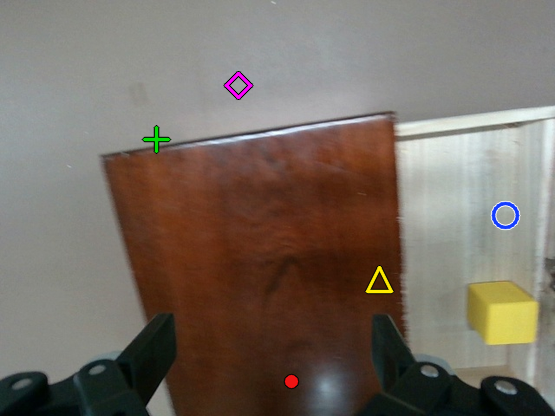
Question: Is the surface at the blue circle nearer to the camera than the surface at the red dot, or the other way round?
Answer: The surface at the red dot

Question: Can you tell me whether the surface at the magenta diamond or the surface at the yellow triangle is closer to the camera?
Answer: The surface at the yellow triangle

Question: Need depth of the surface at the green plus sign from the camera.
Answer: Around 0.506 m

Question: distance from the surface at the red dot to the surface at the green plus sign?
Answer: Around 0.382 m

